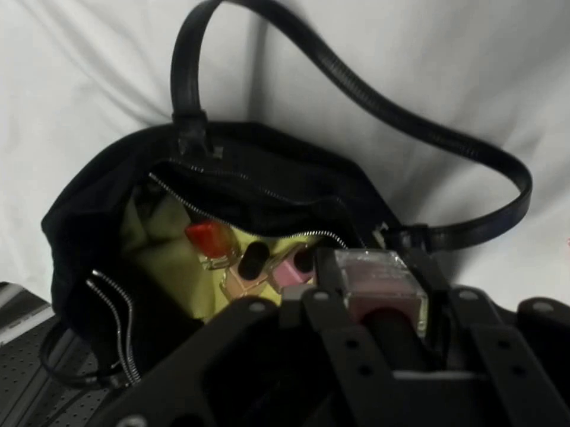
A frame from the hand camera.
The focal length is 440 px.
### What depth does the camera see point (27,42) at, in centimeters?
36.6 centimeters

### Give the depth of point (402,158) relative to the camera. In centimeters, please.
32.9 centimeters

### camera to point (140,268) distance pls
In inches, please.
13.7 inches

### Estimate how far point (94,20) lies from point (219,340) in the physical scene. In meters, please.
0.323 meters

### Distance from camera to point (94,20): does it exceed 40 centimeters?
no

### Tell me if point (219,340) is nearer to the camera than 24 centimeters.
yes

